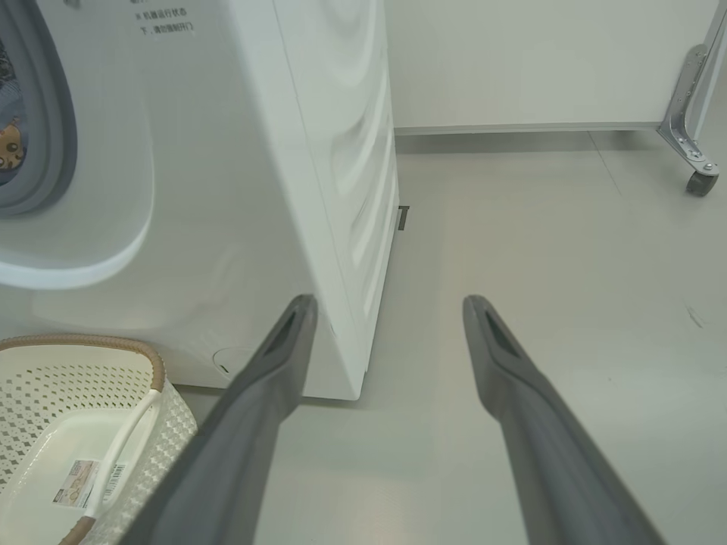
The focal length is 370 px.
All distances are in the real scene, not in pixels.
The vector from pixel [543, 208] to pixel [248, 404] has a length of 31.0 inches.
Pixel [383, 304] has a depth from the camera of 23.7 inches.
The distance between the lens and pixel [578, 140] is 36.2 inches.
Measured from the camera, pixel [675, 277] sits behind pixel [666, 370] by 4.2 inches.
